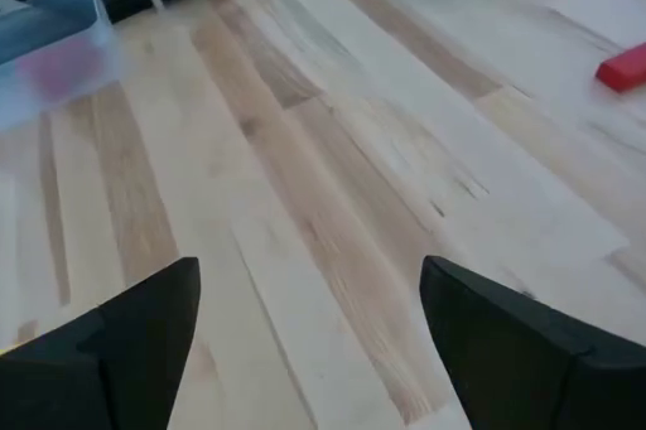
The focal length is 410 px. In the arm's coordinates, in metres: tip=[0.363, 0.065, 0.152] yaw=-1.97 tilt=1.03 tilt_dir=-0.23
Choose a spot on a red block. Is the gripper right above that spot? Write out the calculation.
Red block: pixel (641, 64)
Going straight down, the gripper lands at: (364, 402)
Offset right in the picture: about 0.231 m
Offset up in the picture: about 0.216 m
Picture right, in the arm's axes = (cos(yaw), sin(yaw)) = (cos(-1.97), sin(-1.97)) = (-0.389, -0.921)
Picture up, in the arm's axes = (-sin(yaw), cos(yaw)) = (0.921, -0.389)
Move = offset right * picture right + offset up * picture up = 0.231 * (-0.389, -0.921) + 0.216 * (0.921, -0.389) = (0.109, -0.297) m
Goal = tip + move = (0.363, 0.065) + (0.109, -0.297) = (0.472, -0.232) m
Length of the move = sqrt(0.109^2 + (-0.297)^2) = 0.316 m
Lined up (within 0.02 m)? 0.316 >= 0.02, so no
